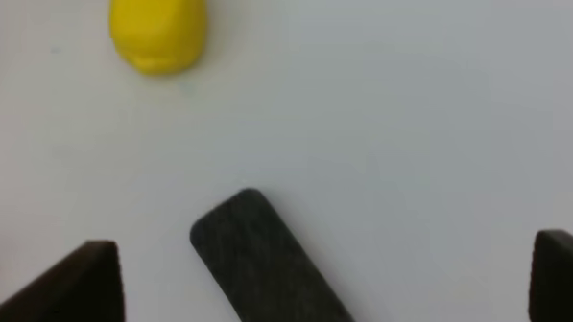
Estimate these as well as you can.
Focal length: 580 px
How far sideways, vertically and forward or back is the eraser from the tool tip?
Left by 0.021 metres, then down by 0.126 metres, then forward by 0.165 metres
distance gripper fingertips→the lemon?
0.265 metres
